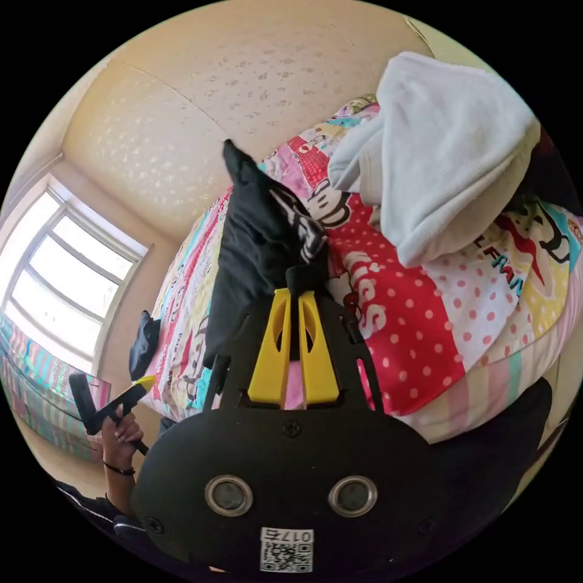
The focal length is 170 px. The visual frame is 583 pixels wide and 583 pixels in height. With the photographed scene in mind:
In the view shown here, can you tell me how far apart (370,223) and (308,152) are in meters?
0.75

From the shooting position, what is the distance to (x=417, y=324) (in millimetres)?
129

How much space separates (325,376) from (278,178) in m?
0.86

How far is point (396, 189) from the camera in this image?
0.09 metres

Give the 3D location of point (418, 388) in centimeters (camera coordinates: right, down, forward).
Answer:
(10.3, 7.4, 10.4)

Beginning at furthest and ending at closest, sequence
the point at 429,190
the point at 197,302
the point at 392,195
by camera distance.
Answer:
the point at 197,302
the point at 392,195
the point at 429,190

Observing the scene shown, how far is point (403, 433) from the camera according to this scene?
0.04 metres

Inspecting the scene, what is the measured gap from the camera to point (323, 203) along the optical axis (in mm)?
330

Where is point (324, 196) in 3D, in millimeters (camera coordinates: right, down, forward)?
(74, -231, 344)

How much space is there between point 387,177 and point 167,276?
147.0cm

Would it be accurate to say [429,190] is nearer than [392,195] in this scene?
Yes

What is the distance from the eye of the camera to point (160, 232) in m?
1.62

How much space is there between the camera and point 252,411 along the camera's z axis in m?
0.05

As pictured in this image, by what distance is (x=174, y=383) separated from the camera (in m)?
0.35

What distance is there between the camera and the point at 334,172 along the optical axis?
0.27 m

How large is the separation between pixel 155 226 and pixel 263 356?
2365mm

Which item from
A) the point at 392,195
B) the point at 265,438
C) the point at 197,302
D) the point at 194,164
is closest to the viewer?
the point at 265,438

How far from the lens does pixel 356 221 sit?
9.96 inches

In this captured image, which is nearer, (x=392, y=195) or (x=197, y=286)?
(x=392, y=195)

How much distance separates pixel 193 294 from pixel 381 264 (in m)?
0.57

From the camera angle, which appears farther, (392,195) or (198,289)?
(198,289)

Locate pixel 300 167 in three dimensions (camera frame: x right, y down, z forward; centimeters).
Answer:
(3.4, -50.2, 54.7)

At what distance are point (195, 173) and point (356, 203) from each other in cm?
168.1
